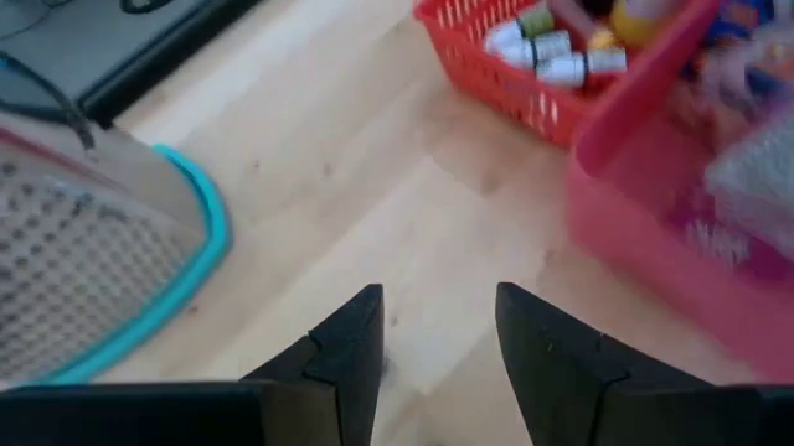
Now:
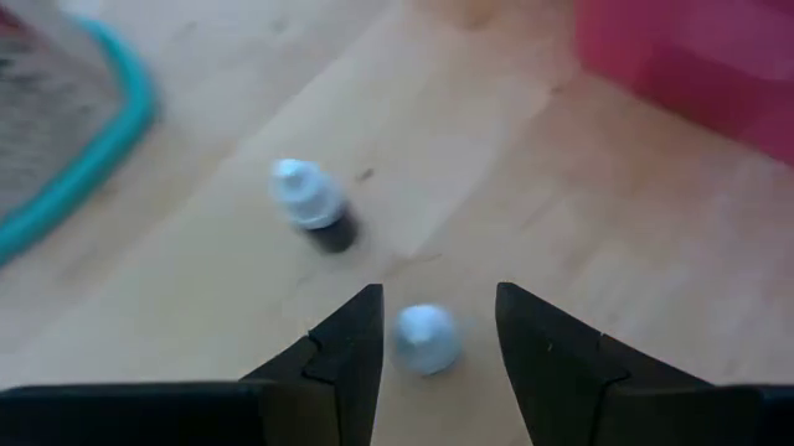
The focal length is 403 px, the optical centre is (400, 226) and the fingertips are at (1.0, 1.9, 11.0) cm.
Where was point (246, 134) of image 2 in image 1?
[303, 266]
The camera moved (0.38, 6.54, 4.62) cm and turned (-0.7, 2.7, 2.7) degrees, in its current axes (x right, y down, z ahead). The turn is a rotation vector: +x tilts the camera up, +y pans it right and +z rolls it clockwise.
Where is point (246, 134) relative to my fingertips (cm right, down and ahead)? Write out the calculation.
In image 1: (303, 266)
Lens distortion: small
With the camera's turn undone = (303, 266) rotated by (0.7, -2.7, -2.7) degrees = (285, 267)
Shift in y = 267 - 134 = 133 px
Pixels from centre = 267 - 226 = 41 px
Depth = (focal length * move down - pixels from centre * move ahead) / shift = (403 * 6.54 - 41 * 4.62) / 133 = (2635.62 - 189.42) / 133 = 2446.2 / 133 = 18.4 cm
Right of the camera = (x - centre x) * depth / focal length = (246 - 400) * 18.4 / 403 = -7.0 cm
Down from the camera = (y - centre y) * depth / focal length = (134 - 226) * 18.4 / 403 = -4.2 cm
From the fingertips = (right, down, depth) - fingertips = (-7.0, -4.2, 18.4) - (1.0, 1.9, 11.0) = (-8.0, -6.1, 7.4) cm
Between the fingers? no
